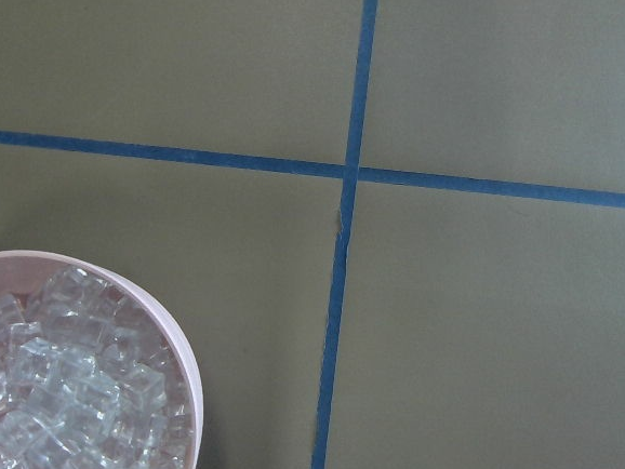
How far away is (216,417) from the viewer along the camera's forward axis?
372 millimetres

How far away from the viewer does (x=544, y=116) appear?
359mm

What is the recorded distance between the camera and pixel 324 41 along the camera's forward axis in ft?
1.218

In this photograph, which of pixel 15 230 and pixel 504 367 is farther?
pixel 15 230

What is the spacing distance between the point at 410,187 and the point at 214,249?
0.152 meters

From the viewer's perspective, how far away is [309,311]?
0.368m

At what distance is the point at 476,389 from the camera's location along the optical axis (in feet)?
1.179

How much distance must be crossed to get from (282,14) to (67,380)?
0.294 meters

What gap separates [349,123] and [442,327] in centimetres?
16.5

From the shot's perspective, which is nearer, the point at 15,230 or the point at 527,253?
the point at 527,253

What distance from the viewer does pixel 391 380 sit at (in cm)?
36.3

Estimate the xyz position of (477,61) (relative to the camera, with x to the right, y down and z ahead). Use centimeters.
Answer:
(12.0, -12.7, 36.3)

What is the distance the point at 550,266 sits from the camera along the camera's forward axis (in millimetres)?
357

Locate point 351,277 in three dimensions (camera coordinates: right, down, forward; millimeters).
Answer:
(29, 31, 367)

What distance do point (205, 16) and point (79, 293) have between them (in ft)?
0.721

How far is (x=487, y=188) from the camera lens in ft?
1.185

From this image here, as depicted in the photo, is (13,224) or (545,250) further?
(13,224)

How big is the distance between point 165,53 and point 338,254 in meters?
0.199

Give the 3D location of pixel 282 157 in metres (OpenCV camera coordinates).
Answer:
(-0.022, -0.057, 0.372)

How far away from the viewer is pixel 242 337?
14.61 inches

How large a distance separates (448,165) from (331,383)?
181 millimetres
